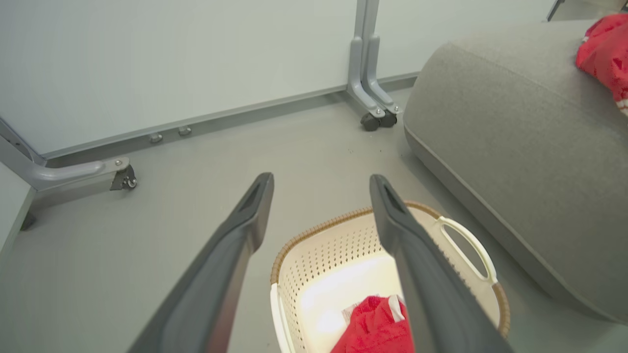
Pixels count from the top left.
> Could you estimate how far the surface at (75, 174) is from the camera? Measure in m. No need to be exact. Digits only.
0.54
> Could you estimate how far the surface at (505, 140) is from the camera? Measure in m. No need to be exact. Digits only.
0.39
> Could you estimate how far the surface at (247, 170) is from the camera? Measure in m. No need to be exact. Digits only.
0.67
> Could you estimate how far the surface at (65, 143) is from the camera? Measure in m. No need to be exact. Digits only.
0.60
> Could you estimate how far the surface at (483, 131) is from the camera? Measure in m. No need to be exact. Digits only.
0.42
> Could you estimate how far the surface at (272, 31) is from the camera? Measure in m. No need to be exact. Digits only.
0.64
